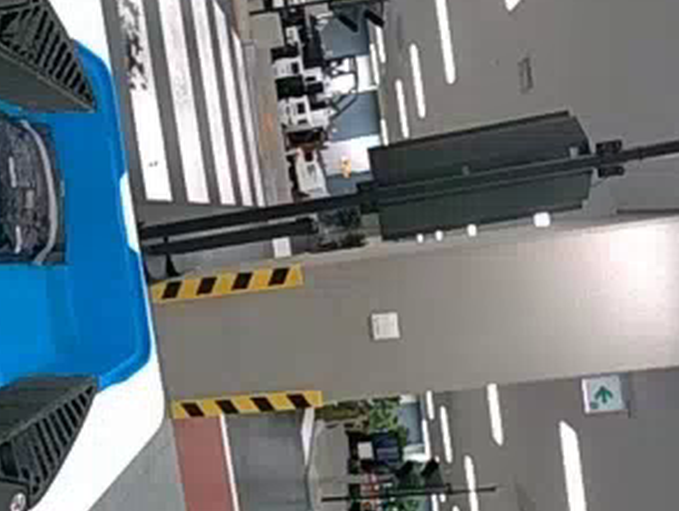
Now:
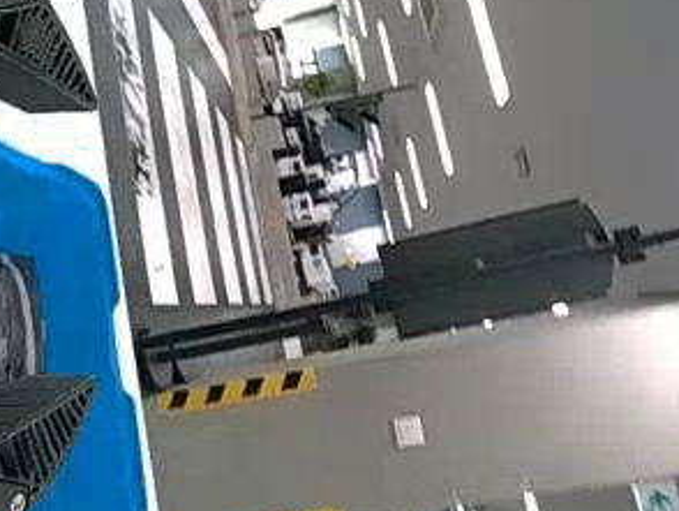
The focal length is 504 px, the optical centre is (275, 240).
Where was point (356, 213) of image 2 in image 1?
[354, 121]
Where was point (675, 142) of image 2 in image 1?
out of view
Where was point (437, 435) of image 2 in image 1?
[411, 330]
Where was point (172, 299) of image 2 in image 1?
[165, 195]
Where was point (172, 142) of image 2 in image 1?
[166, 37]
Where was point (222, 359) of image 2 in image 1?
[214, 255]
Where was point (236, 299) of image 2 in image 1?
[229, 200]
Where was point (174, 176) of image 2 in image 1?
[169, 74]
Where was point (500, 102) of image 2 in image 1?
[510, 5]
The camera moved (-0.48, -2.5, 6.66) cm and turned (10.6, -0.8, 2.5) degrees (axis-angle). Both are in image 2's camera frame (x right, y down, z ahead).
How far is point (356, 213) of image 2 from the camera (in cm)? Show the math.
Same point in image 1: (354, 121)
Lens distortion: small
Corrected for the turn = (354, 121) rotated by (-10.6, 0.8, -2.5) degrees = (356, 213)
Parallax in x = 356 - 356 = 0 px, too small to triangulate
Depth by eye: about 1144.4 cm
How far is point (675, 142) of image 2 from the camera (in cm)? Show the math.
Same point in image 1: out of view, so can't triangulate
Depth by eye: about 239.1 cm
